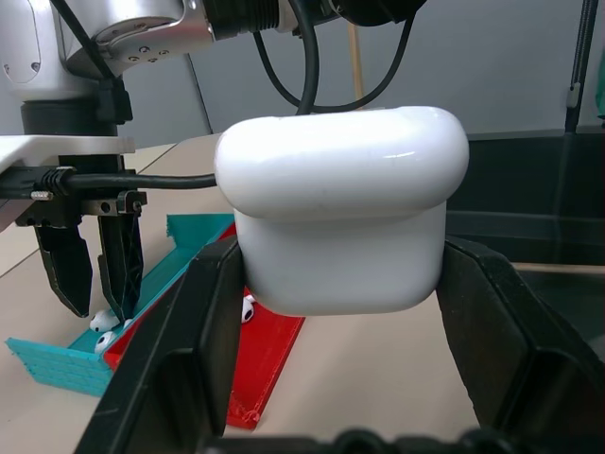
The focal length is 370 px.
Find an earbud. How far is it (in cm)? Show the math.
Position in the image: (104, 322)
Opposite edges: (93, 330), (112, 314)
Span in the image = sqrt((112 - 93)**2 + (330 - 314)**2) = 25 px
Physical span ~ 1.5 cm
Distance = focal length * physical span / span in the image = 370 * 1.5 / 25 = 22.2 cm
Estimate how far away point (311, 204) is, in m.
0.072
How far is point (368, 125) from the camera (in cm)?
7.0
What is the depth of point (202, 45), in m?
0.241
